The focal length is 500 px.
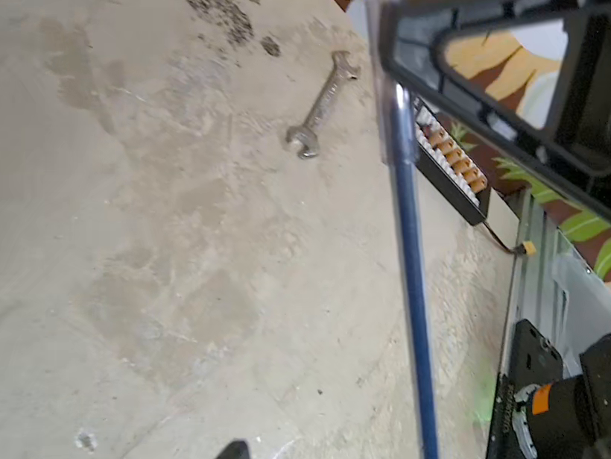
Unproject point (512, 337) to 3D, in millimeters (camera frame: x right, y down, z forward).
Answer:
(207, 101, 474)

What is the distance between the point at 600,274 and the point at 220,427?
22.92 inches

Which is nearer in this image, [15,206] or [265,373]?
[15,206]

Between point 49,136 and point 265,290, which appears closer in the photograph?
point 49,136

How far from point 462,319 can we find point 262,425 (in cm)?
21.7

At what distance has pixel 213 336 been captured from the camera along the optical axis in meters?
0.31

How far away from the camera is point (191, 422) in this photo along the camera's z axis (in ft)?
0.94

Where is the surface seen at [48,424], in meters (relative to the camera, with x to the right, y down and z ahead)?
(-0.105, 0.077, 0.255)

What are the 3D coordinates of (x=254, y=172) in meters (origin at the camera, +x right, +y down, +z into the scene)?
(-0.032, -0.039, 0.374)

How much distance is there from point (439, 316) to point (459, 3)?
35.1cm

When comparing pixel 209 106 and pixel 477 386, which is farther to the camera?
pixel 477 386

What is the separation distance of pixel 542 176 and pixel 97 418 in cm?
22.9

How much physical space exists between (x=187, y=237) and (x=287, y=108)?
14.6 centimetres

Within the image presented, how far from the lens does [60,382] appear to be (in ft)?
0.86

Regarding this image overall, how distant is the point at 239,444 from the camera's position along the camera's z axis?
10.6 cm

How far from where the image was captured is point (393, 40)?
11.4 centimetres

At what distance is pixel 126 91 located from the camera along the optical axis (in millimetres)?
342

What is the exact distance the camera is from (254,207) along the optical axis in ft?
1.19

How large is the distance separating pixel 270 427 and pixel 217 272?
90 mm

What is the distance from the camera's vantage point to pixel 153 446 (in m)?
0.27

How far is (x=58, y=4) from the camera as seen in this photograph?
0.34 meters

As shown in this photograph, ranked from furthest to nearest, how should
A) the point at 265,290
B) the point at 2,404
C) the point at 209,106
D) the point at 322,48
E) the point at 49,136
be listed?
the point at 322,48 → the point at 209,106 → the point at 265,290 → the point at 49,136 → the point at 2,404

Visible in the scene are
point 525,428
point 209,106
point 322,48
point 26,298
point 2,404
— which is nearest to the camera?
point 2,404
